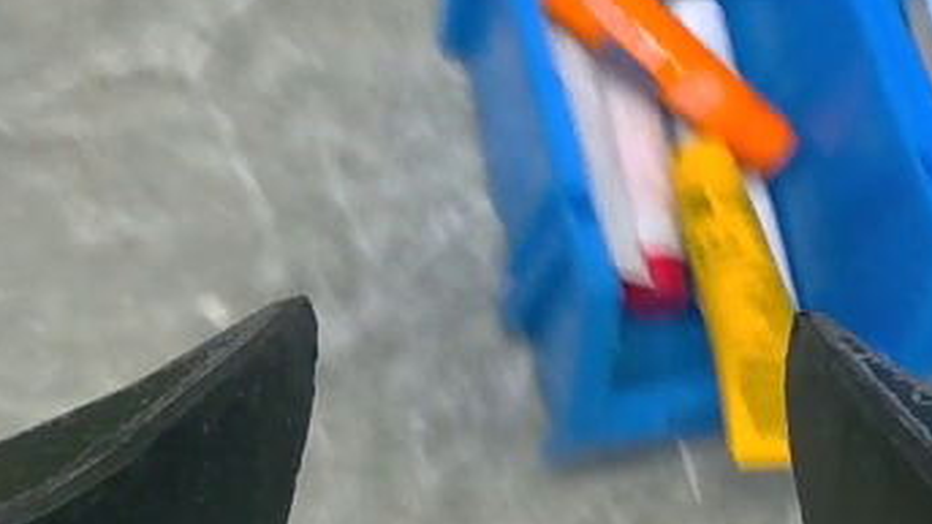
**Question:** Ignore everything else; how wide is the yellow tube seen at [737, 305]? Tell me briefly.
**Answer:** About 1.4 in across.

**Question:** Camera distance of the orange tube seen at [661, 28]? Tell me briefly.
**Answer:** I'd say 17.9 in.

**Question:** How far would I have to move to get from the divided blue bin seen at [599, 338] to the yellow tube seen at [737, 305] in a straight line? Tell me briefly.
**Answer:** Roughly 3.0 in in a straight line.

